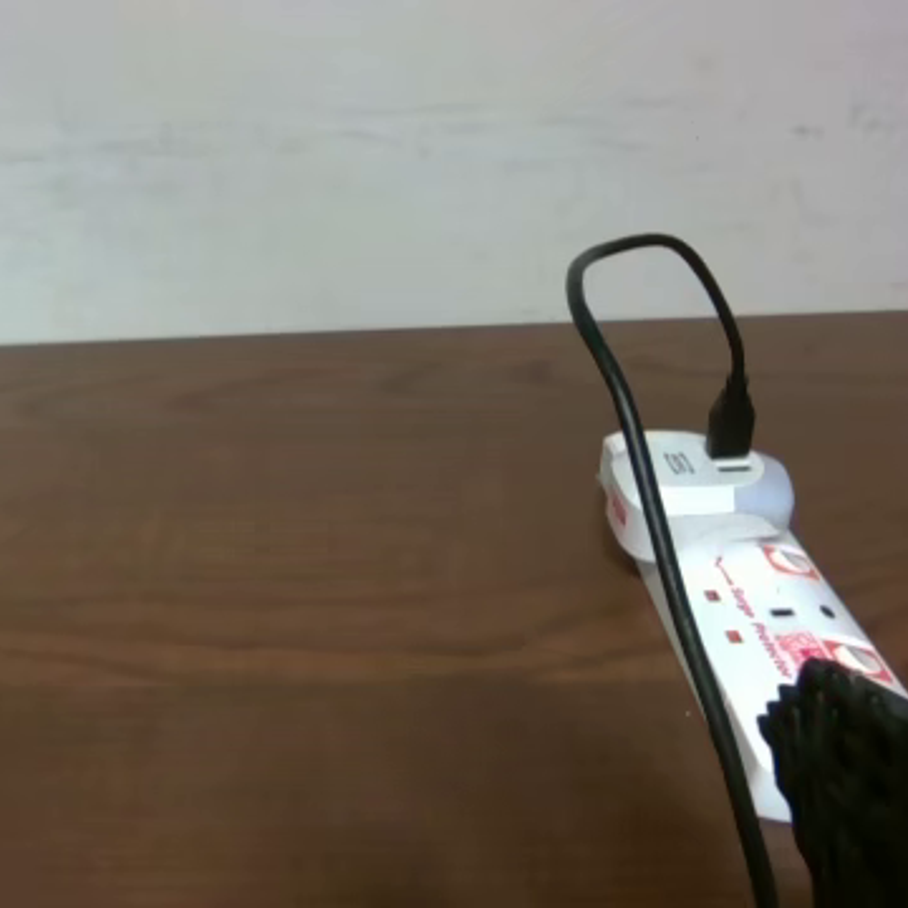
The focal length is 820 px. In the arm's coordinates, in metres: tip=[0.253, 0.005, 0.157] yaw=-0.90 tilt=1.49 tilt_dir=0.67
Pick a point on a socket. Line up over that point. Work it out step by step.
Socket: pixel (742, 596)
Going straight down, the gripper lands: below the image
Error right in the image: about 0.138 m
Error up in the image: about 0.177 m
Image right, in the arm's axes = (cos(yaw), sin(yaw)) = (cos(-0.90), sin(-0.90)) = (0.622, -0.783)
Image up, in the arm's axes = (-sin(yaw), cos(yaw)) = (0.783, 0.622)
Move = error right * image right + error up * image up = 0.138 * (0.622, -0.783) + 0.177 * (0.783, 0.622) = (0.224, 0.002) m
New position = tip + move = (0.253, 0.005) + (0.224, 0.002) = (0.477, 0.007) m
Distance to move = sqrt(0.224^2 + 0.002^2) = 0.224 m
Lined up before the move (within 0.02 m)? 0.224 >= 0.02, so no
